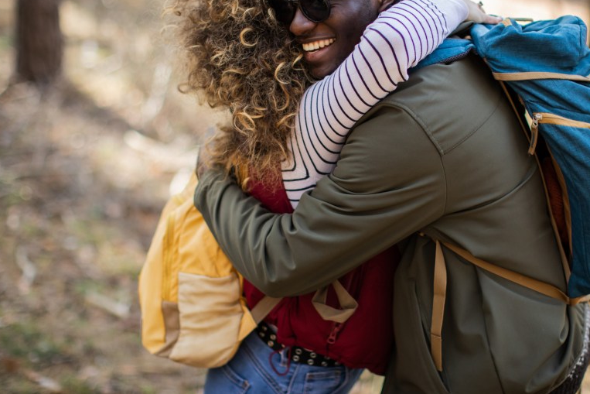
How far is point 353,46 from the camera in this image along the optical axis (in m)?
1.84

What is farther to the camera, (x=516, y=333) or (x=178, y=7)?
(x=178, y=7)

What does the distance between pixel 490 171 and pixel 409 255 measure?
0.33 m

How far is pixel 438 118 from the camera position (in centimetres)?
149

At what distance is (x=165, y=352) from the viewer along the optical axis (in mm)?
2042

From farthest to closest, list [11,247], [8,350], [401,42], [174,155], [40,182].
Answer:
1. [174,155]
2. [40,182]
3. [11,247]
4. [8,350]
5. [401,42]

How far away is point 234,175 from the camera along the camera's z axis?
6.31ft

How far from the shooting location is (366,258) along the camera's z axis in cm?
163

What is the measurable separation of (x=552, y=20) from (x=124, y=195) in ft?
15.4

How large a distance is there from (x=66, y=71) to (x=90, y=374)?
4.89m

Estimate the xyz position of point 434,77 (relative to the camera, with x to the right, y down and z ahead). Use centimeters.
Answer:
(34, -29, 153)

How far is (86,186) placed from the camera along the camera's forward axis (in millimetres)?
5765

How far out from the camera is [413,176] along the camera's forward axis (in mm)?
1495

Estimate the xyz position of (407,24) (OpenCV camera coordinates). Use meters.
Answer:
(0.27, -0.41, 1.49)

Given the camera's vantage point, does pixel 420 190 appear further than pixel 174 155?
No

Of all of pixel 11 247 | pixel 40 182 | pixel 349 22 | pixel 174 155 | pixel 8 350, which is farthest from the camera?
pixel 174 155

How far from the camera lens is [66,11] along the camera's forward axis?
10.0 m

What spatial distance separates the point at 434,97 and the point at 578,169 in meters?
0.39

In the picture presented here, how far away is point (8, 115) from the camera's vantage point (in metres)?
6.51

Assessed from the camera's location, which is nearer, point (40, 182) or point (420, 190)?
point (420, 190)

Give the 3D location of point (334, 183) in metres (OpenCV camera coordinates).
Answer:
(0.10, -0.03, 1.58)

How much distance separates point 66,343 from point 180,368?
697 millimetres

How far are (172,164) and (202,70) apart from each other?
4.65m
